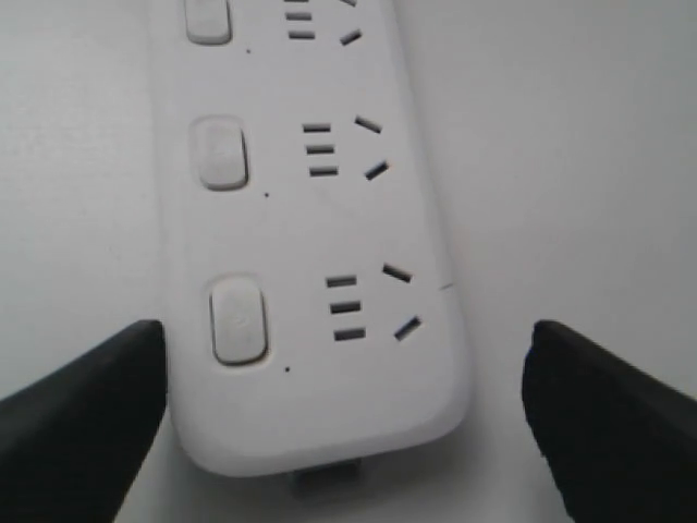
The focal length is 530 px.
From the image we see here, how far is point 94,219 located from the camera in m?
0.15

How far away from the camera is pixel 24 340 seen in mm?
138

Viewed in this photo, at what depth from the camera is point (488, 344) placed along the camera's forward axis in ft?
0.53

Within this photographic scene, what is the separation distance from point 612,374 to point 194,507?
9.9cm

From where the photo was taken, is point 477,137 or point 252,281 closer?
point 252,281

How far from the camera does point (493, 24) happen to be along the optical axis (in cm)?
20.5

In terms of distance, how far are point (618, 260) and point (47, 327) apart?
175mm

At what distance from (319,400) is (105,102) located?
11.1 centimetres

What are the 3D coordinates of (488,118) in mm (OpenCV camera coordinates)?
(50, -42, 191)

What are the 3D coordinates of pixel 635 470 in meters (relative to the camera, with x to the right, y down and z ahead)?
(0.043, 0.035, 0.081)

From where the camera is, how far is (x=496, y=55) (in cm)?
20.0

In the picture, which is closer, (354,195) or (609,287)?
(354,195)

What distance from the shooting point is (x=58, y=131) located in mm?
158

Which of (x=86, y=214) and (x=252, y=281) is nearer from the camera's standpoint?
(x=252, y=281)

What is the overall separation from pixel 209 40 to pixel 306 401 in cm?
9.3

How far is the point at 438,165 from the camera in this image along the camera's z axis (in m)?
0.18

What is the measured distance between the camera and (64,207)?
15.1 centimetres
